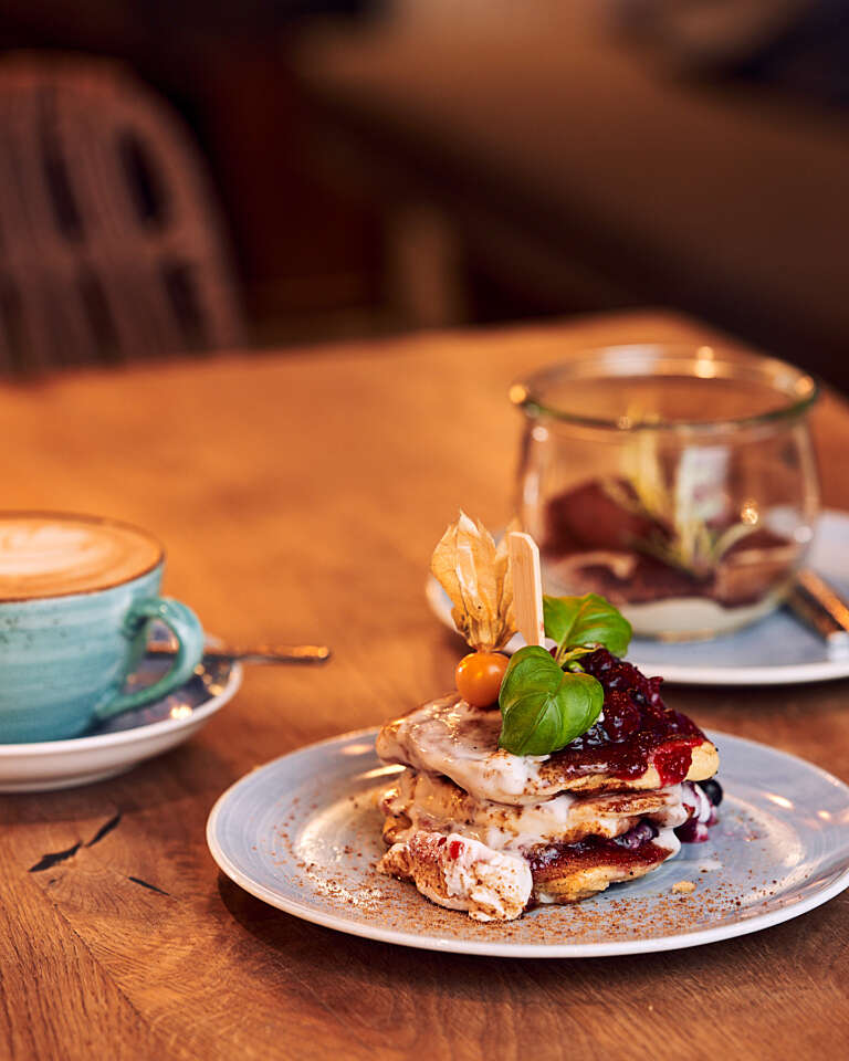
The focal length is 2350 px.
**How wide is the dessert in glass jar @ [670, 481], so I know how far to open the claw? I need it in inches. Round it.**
Around 4 in, I'd say.

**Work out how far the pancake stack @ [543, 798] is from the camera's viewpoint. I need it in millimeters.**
Looks like 675 mm.

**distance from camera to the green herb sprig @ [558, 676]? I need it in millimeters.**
Around 673 mm.

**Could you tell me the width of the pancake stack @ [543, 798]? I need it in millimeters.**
Around 99 mm, I'd say.

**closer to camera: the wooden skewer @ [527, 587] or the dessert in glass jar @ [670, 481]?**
Pretty sure it's the wooden skewer.

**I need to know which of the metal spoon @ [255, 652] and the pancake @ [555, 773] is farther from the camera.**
The metal spoon, it's more distant.

